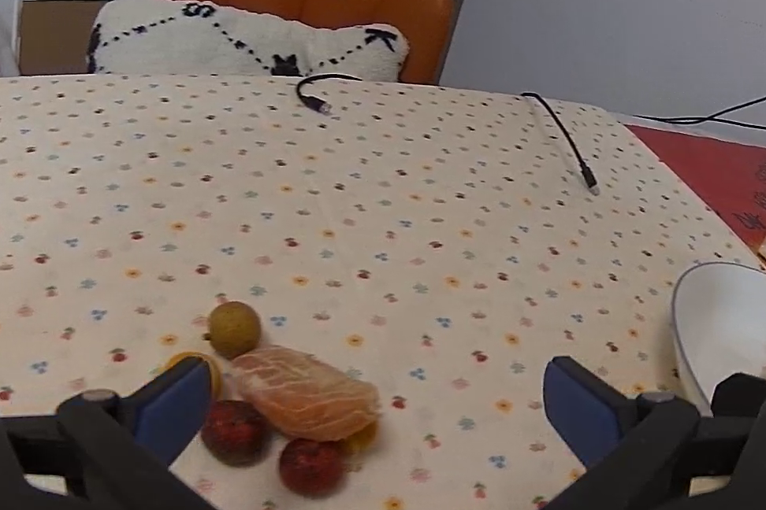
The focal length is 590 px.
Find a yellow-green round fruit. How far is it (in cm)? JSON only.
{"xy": [234, 328], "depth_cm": 24.5}
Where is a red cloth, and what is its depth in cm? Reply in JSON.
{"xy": [719, 164], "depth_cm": 63.6}
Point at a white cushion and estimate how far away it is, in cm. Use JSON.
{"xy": [246, 38], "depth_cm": 80.7}
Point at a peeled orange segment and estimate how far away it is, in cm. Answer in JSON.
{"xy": [309, 397], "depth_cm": 20.6}
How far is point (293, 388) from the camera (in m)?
0.21
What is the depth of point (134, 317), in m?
0.26
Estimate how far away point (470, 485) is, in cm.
23.1
